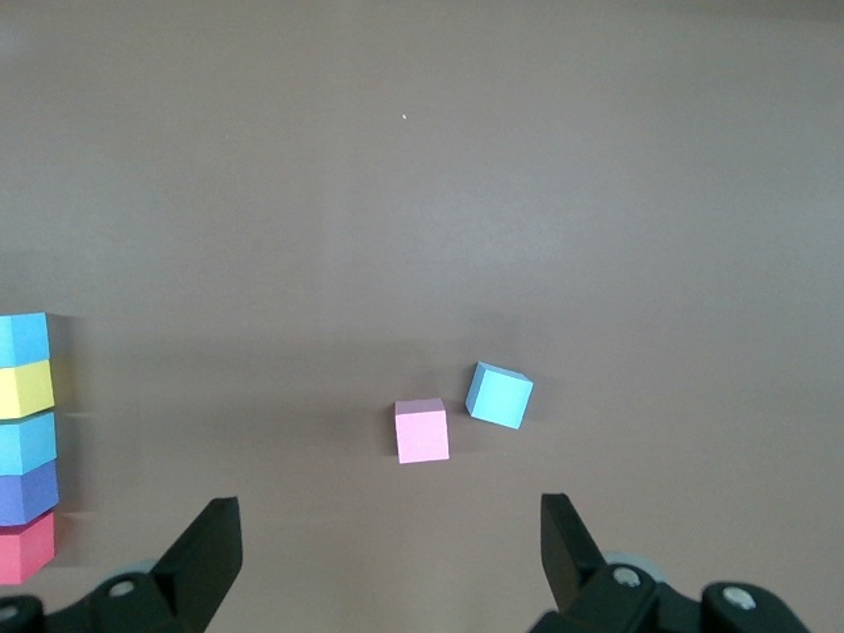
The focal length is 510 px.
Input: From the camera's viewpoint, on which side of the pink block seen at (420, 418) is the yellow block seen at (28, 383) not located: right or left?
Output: right
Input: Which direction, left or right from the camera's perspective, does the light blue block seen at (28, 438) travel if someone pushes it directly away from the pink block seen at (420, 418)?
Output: left
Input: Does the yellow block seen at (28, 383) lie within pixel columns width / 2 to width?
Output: no
